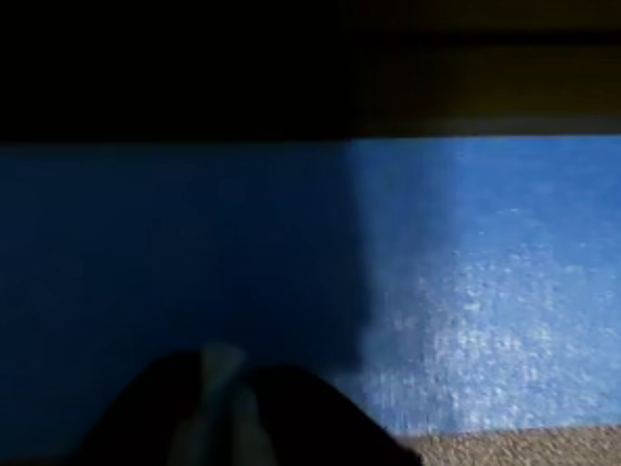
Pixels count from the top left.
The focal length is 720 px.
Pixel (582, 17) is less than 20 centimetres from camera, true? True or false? true
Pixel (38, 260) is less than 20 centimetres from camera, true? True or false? true
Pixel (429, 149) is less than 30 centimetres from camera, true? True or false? true
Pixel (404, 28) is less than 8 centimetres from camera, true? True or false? false
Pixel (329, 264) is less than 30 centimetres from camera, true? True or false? true
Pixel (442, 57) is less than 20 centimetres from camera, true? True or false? true
